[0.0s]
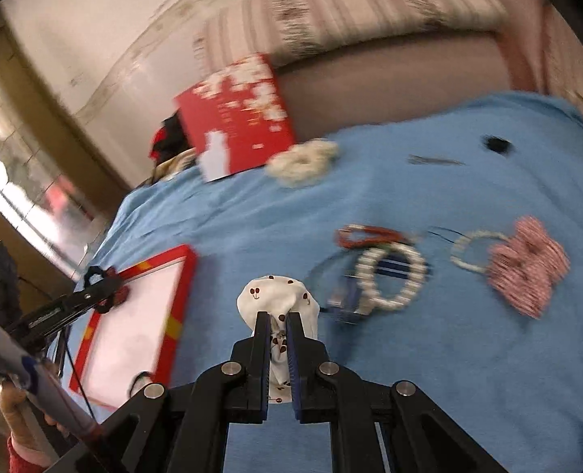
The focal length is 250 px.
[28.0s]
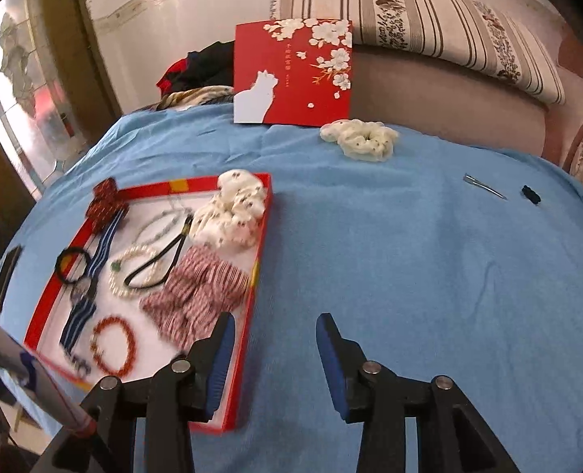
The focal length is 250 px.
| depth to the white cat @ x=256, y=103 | 44.4 cm |
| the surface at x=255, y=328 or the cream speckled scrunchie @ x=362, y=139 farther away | The cream speckled scrunchie @ x=362, y=139 |
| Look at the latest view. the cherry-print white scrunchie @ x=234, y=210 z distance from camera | 23.0 cm |
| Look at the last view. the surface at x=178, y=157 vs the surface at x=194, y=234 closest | The surface at x=194, y=234 |
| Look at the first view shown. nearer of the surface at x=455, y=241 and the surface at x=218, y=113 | The surface at x=455, y=241 |
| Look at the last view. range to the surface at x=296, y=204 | 28.6 cm |
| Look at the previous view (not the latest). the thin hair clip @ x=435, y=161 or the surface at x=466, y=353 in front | The surface at x=466, y=353 |
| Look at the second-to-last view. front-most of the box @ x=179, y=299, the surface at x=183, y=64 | The box @ x=179, y=299 |
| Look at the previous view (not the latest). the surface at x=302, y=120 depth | 52.1 cm |
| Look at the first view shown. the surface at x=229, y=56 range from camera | 43.8 cm |
